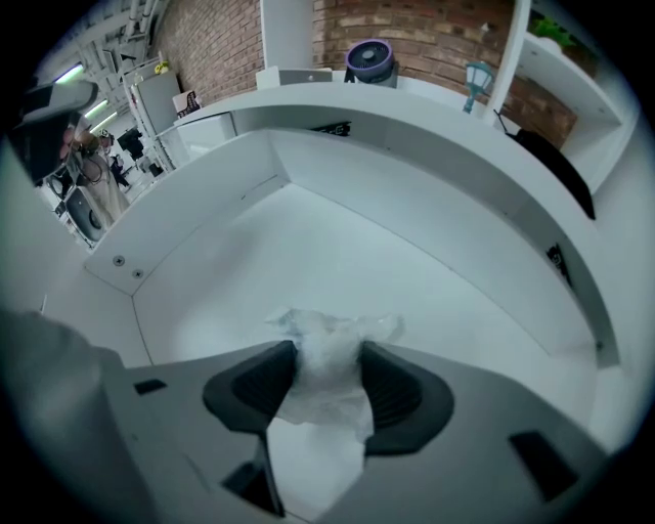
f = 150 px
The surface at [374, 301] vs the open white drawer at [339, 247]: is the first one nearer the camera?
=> Yep.
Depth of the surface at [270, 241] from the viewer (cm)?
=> Looks like 16.3 centimetres.
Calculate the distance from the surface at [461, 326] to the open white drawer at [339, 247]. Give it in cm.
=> Around 14.4 centimetres, point to point.
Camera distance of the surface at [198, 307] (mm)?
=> 124 millimetres from the camera.
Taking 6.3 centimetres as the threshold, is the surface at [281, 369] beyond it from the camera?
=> Yep.
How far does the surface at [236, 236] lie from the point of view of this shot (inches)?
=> The surface at [236, 236] sits about 6.6 inches away.
